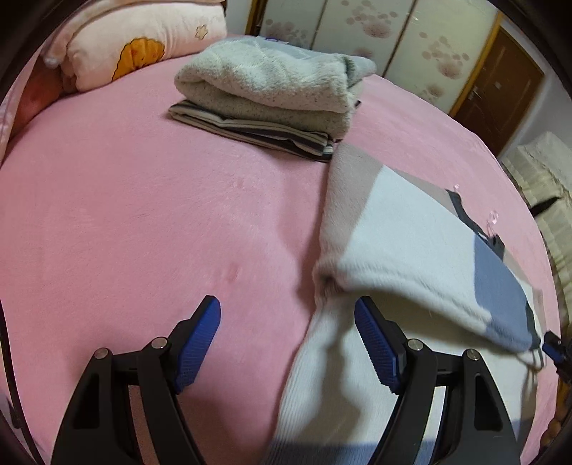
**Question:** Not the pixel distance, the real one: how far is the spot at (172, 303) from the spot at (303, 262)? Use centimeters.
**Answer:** It's about 9.1 centimeters.

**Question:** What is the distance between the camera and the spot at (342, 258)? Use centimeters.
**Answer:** About 12.9 centimeters from the camera.

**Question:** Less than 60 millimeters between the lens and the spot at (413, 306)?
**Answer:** No.

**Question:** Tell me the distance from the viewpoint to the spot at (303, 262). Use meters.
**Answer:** 0.154 meters from the camera.

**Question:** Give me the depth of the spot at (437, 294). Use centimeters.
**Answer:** It's roughly 12.6 centimeters from the lens.

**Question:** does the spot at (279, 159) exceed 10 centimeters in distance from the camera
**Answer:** Yes.

